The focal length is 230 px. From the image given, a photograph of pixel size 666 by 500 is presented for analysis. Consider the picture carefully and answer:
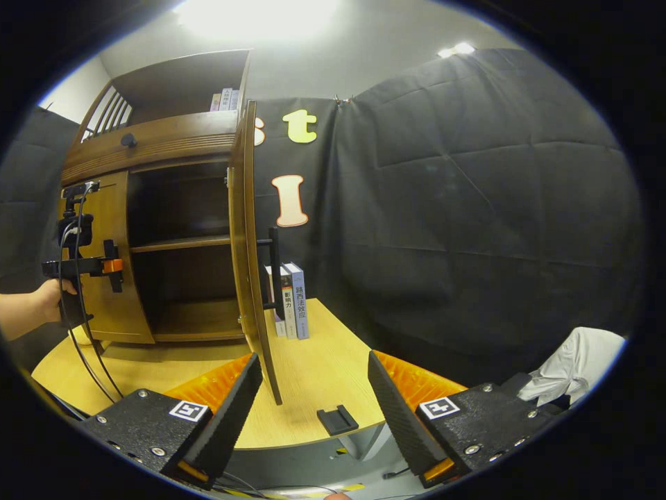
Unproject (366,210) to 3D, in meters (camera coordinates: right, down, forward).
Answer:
(0.143, -0.190, 0.917)

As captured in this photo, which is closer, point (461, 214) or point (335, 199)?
point (461, 214)

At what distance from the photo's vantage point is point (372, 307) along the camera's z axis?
89.0 centimetres

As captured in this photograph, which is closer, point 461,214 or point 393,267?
point 461,214

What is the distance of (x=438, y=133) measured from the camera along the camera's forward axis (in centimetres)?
60.2

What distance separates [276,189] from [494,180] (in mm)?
1029

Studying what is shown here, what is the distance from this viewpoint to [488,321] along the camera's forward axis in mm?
487

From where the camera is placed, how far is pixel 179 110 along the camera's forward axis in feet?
1.864

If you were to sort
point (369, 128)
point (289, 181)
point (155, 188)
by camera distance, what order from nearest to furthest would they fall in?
point (155, 188) < point (369, 128) < point (289, 181)

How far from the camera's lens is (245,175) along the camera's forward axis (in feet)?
0.711

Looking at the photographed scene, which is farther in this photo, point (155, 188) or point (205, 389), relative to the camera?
point (155, 188)

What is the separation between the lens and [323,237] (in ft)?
4.098

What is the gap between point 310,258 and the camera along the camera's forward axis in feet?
4.077

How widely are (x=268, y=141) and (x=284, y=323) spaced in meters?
1.108

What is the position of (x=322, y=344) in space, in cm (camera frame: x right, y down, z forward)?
(-2.8, 33.2, 63.3)

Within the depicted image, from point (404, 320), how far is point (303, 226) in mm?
763

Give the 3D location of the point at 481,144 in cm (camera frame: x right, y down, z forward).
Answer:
(44.1, -34.7, 47.6)

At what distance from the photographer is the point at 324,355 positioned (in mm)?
575

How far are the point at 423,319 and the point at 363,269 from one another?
1.133ft

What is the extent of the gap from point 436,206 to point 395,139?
1.220 feet

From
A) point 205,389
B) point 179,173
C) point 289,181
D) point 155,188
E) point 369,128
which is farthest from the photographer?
point 289,181

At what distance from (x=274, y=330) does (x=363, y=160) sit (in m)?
0.891

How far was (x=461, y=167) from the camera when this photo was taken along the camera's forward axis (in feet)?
1.806
